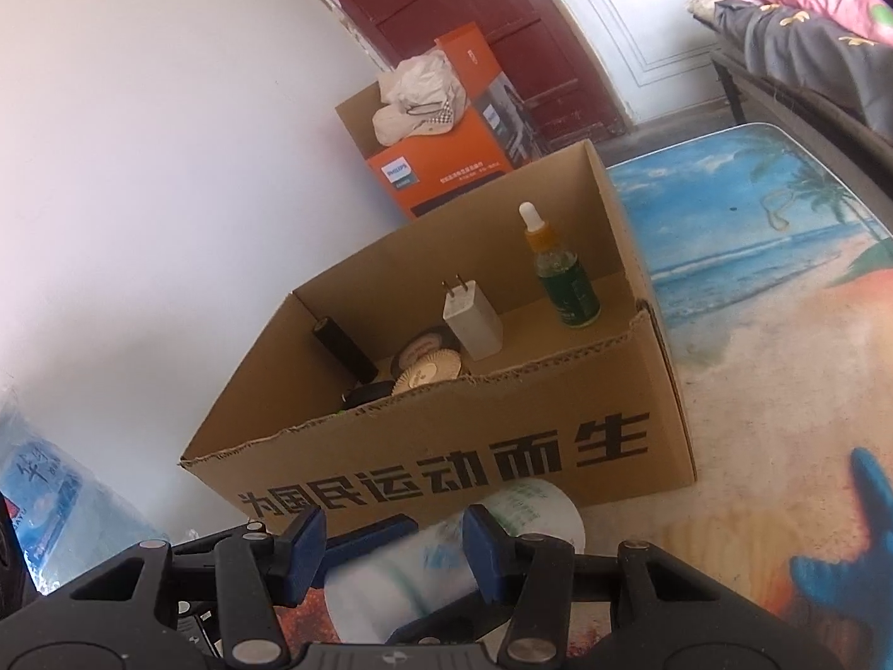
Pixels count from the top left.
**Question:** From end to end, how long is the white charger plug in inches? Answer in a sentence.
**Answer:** End to end, the white charger plug spans about 2.6 inches.

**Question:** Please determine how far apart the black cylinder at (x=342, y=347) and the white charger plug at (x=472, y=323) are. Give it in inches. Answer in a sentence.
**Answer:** The vector from the black cylinder to the white charger plug has a length of 5.3 inches.

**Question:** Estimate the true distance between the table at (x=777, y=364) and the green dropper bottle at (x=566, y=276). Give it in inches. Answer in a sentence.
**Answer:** Going straight from the table to the green dropper bottle covers 5.9 inches.

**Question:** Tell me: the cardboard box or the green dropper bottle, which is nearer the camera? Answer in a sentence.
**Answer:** Of the green dropper bottle and the cardboard box, the one nearer the lens is the cardboard box.

